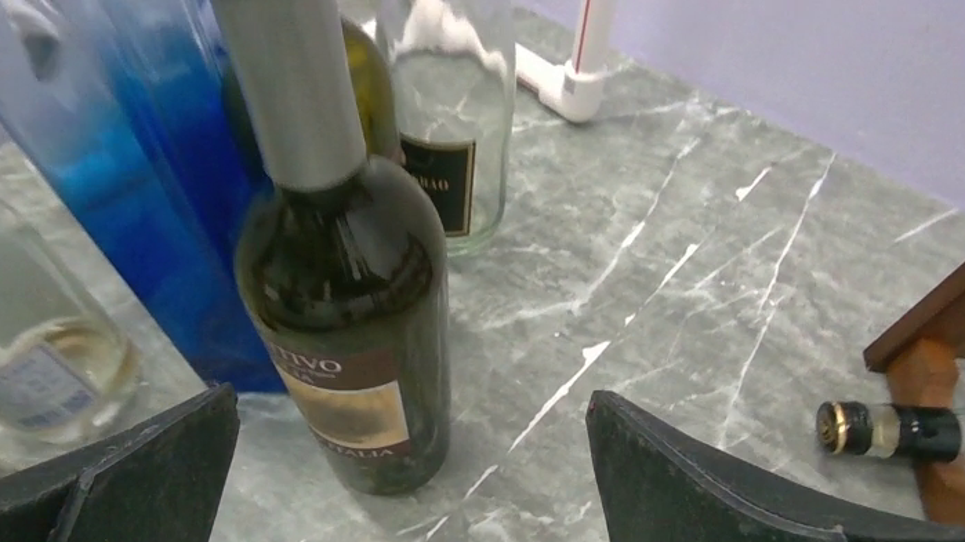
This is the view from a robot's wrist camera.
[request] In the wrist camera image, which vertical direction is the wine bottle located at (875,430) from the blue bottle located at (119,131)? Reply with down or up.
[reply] Down
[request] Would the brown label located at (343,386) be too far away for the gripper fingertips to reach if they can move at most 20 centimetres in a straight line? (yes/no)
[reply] No
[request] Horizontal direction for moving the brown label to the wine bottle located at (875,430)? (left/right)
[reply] Right
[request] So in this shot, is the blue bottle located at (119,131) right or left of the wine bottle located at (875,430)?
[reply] Left
